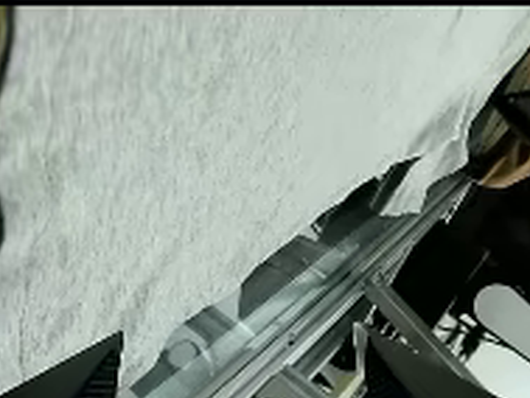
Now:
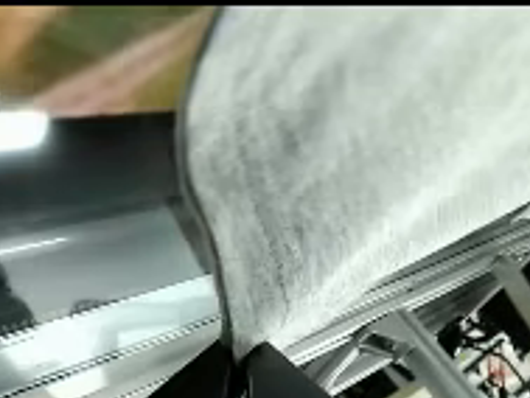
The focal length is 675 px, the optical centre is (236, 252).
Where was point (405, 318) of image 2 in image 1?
[288, 374]
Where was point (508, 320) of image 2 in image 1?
hidden
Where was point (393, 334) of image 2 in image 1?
[280, 395]
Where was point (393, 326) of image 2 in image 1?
[279, 387]
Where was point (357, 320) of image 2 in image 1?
[247, 390]
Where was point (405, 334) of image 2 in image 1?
[290, 392]
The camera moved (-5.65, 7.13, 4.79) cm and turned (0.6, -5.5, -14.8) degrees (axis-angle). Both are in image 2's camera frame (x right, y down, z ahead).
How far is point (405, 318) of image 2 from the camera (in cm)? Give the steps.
In image 1: (288, 374)
Lens distortion: small
Corrected for the turn = (288, 374) rotated by (-0.6, 5.5, 14.8) degrees = (319, 400)
Parallax in x = 319 - 405 = -86 px
Pixels from centre = 319 - 236 = 83 px
Depth = (focal length × move right - pixels from centre × move ahead) / parallax = (675 × (-5.65) - 83 × 4.79) / (-86) = (-3813.75 - 397.57) / (-86) = -4211.32 / (-86) = 49.0 cm
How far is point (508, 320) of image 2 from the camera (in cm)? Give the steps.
In image 1: hidden, so can't triangulate
Depth ≈ 75.8 cm
